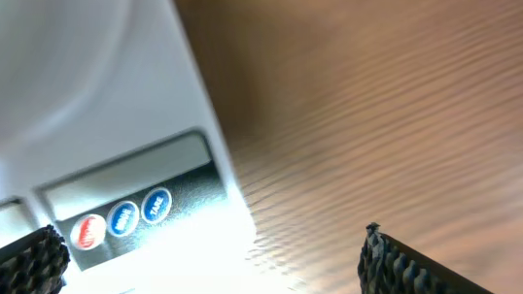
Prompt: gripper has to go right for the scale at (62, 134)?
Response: no

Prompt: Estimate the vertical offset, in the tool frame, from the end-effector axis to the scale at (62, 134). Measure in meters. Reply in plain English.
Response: In the gripper frame, the vertical correction needed to align with the scale at (62, 134) is 0.023 m up.

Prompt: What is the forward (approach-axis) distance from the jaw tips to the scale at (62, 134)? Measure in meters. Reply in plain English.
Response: The approach depth from the fingertips to the scale at (62, 134) is about 0.035 m.

